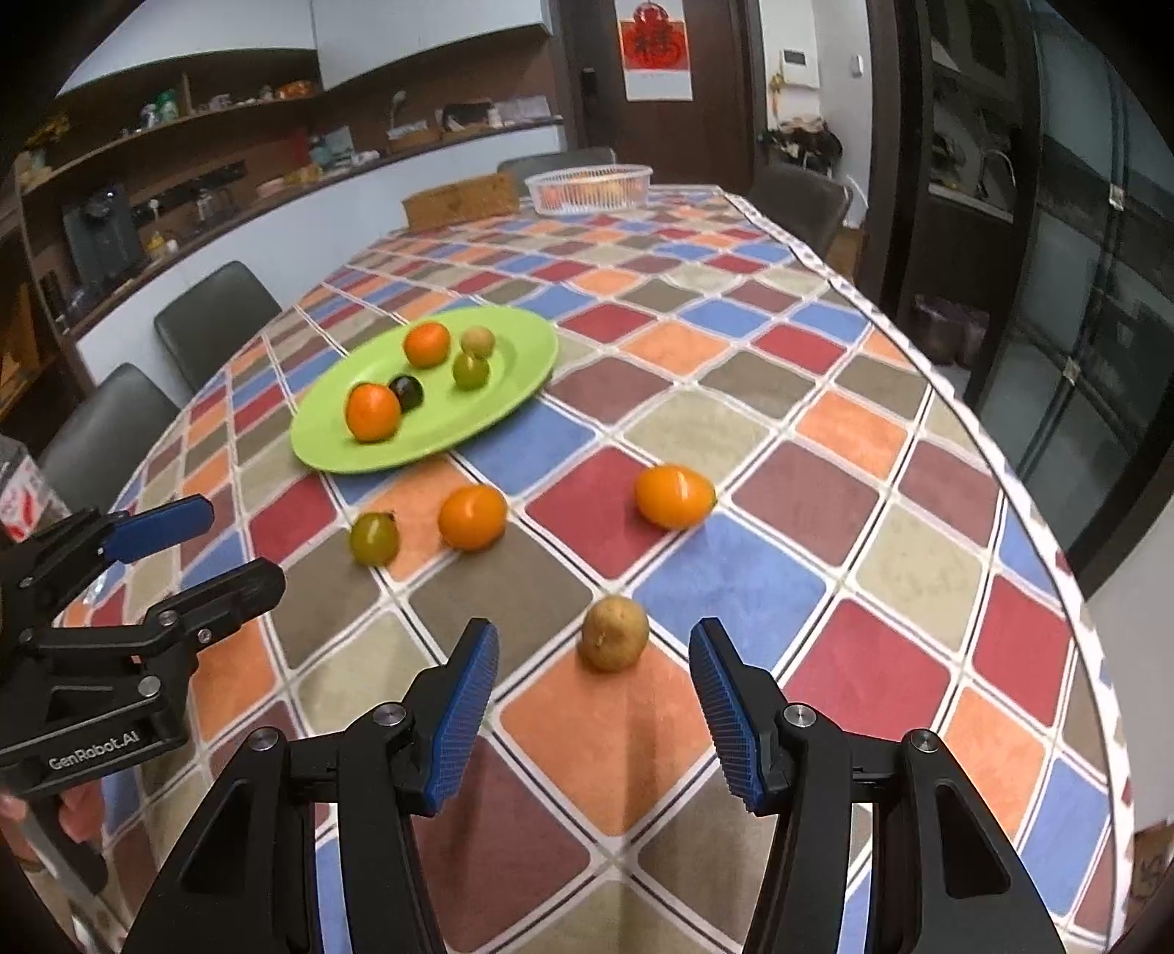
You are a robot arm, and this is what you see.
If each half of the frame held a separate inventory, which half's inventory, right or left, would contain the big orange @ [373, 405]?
left
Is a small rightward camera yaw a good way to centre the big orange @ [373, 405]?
no
